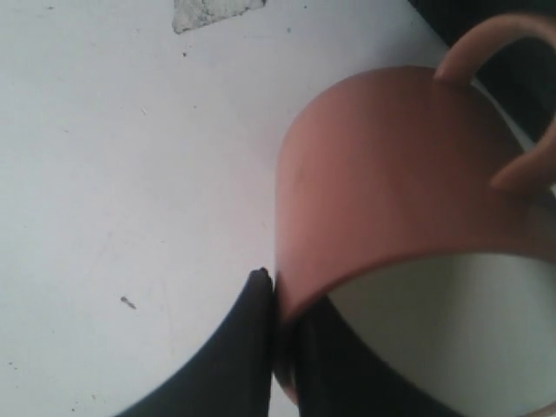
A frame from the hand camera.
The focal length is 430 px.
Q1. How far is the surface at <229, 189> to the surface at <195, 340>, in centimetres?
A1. About 6.9 cm, straight-line.

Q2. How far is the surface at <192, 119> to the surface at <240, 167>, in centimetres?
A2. About 2.8 cm, straight-line.

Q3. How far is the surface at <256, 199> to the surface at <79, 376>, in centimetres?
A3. About 10.7 cm, straight-line.

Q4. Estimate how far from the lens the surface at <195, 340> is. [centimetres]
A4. Roughly 19.2 cm from the viewpoint.

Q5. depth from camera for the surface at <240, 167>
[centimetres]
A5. Roughly 18.4 cm.

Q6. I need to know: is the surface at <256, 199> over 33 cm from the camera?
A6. No.

